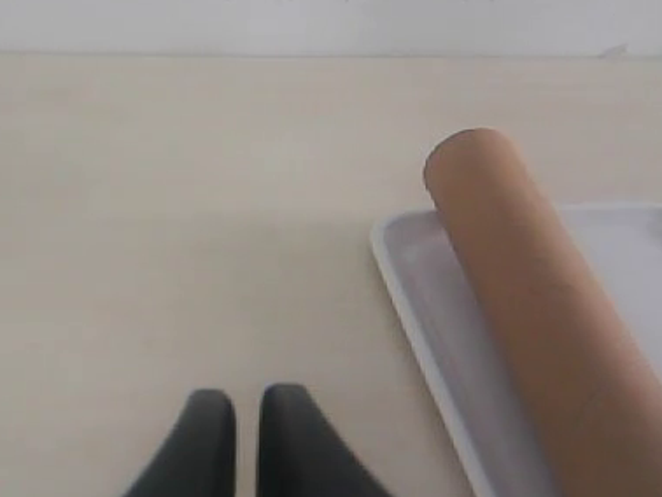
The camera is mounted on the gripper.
If I'm looking through this camera, how far away is the spot at (46,221)? Answer in cm.
Answer: 46.2 cm
The spot at (46,221) from the spot at (456,441), distance? Answer in cm.
Answer: 25.0 cm
Estimate how far the spot at (550,429) lies from the spot at (620,198) in the physical scene. Answer in cm.
Answer: 23.9 cm
Work out how far the spot at (296,58) is from the spot at (72,102). Answer in cm.
Answer: 18.2 cm
farther from camera: the spot at (296,58) or the spot at (620,198)?
Answer: The spot at (296,58)
What's the camera's distance to the spot at (72,102)? Answer in cm.
Answer: 58.2 cm
what is distance of the spot at (480,466) to the camera
Answer in cm.
Answer: 34.8 cm
Need depth of the spot at (456,441) from the camera. Answer in cm.
Answer: 35.7 cm
